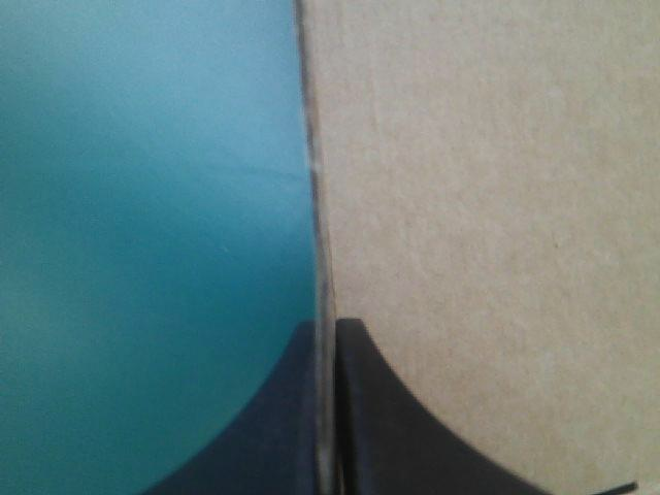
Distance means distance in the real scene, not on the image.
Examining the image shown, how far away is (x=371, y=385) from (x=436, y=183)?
153 millimetres

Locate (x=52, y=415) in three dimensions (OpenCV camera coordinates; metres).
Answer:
(-0.122, 0.086, 0.230)

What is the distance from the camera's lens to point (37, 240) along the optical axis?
236 millimetres

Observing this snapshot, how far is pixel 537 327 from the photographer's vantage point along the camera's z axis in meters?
0.220

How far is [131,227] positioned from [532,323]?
0.183m

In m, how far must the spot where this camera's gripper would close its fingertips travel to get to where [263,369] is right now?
0.115

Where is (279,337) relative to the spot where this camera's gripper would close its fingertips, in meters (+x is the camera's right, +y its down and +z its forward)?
(-0.022, 0.020, 0.107)

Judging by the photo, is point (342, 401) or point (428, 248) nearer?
point (342, 401)

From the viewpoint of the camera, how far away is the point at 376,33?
0.232 metres

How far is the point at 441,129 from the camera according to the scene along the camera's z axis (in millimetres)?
227

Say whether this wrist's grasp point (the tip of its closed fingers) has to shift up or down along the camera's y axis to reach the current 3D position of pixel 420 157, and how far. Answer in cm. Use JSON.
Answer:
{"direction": "up", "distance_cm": 6.1}

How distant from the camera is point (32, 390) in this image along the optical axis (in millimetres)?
231

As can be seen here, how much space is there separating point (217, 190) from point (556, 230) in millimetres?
151

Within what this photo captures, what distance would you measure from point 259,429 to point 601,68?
221 mm

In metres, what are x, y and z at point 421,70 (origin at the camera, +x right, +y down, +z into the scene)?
(0.043, -0.068, 0.229)

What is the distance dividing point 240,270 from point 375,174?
0.075 m

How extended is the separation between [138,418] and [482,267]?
166 mm

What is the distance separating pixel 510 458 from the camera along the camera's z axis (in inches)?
8.59

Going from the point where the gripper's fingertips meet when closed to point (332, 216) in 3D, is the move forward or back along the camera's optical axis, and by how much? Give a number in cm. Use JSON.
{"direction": "forward", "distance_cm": 10.7}

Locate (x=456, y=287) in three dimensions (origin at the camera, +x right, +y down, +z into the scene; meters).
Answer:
(0.057, 0.029, 0.224)

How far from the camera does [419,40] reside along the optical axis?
0.230m

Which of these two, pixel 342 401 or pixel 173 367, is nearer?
pixel 342 401

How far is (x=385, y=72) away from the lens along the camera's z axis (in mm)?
231

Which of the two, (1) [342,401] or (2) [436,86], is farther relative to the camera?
(2) [436,86]

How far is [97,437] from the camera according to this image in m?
0.229
